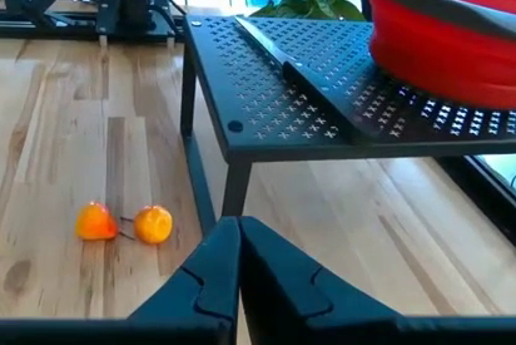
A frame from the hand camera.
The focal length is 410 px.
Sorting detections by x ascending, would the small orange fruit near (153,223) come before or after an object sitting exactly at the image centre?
before
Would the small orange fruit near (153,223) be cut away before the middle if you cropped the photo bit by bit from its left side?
yes
